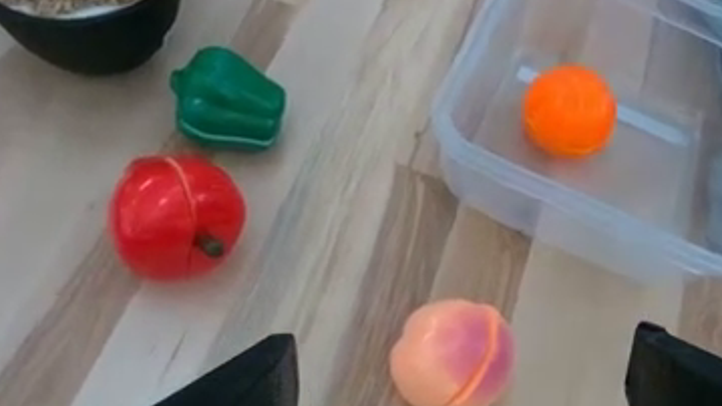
Operator: How far does the arm still need to advance before the fingertips are even with the orange toy fruit near (568, 107) in cm? Leave out the unit.
Robot: 26.2
Operator: How far does the arm still need to advance before the fingertips are even with the red fruit near (175, 201) in cm? Leave out the unit.
Robot: 17.0
Operator: For this frame, decide whether the end effector is aligned with the red fruit near (175, 201) to within 5 centimeters. Reply YES or NO.
Robot: NO.
Operator: Tell me how to nudge the arm so it's aiming right at the orange toy fruit near (568, 107). (in cm) Leave out the unit. Use signs: + is right and up.
Robot: [+8.1, +0.6]
